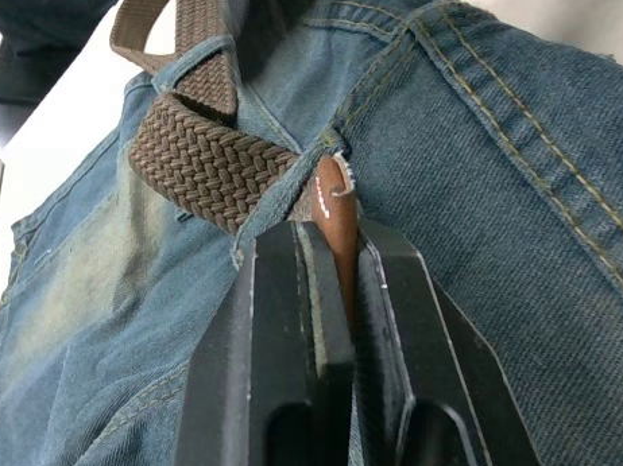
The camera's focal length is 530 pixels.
How far back from the lens is the spot at pixel <614, 221> (millimeters)? Roughly is fine. Answer in a sentence. The spot at pixel <614, 221> has a depth from the camera of 95 millimeters.
Now find how far the spot at pixel <84, 283> is from the spot at pixel <352, 302>. (Unit: millimeters) Roughly is fine. Answer in a sentence. The distance of the spot at pixel <352, 302> from the spot at pixel <84, 283> is about 275 millimeters.
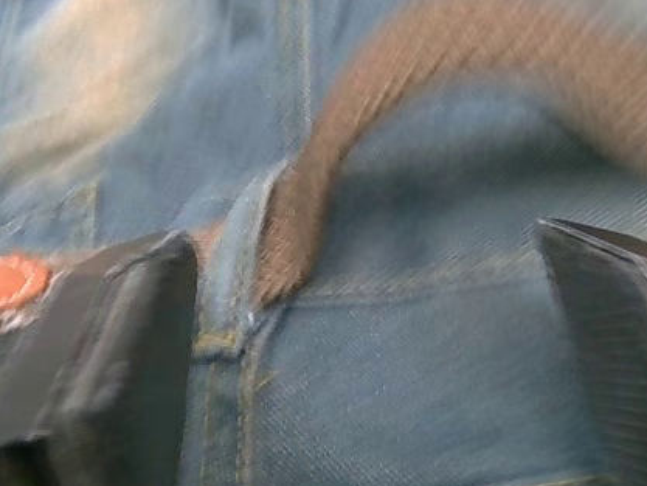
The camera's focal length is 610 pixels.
How far back from the lens is the spot at pixel <241, 135> (millimeters)? Roughly is fine. Answer in a sentence. The spot at pixel <241, 135> has a depth from the camera of 208 millimeters.
Now find how far the spot at pixel <256, 126> is from the spot at pixel <362, 320>. (Unit: millimeters) Roughly is fine. Answer in a sentence. The distance of the spot at pixel <362, 320> from the spot at pixel <256, 126> is about 100 millimeters.
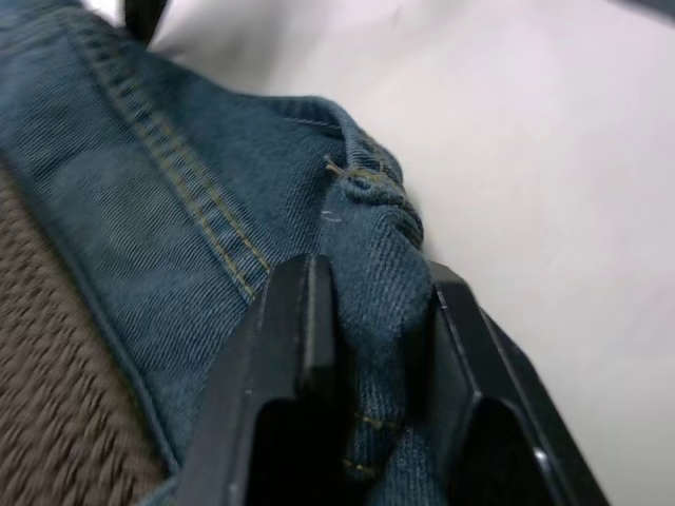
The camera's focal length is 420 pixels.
How far back from the lens is the spot at pixel <52, 89> (millimeters)? Roughly is fine. Answer in a sentence. The spot at pixel <52, 89> has a depth from the camera of 148 millimeters.
Now find how far the spot at pixel <116, 299> is from the spot at pixel <52, 89>. (Unit: millimeters) Roughly is fine. Answer in a sentence. The distance of the spot at pixel <52, 89> from the spot at pixel <116, 299> is about 95 millimeters.
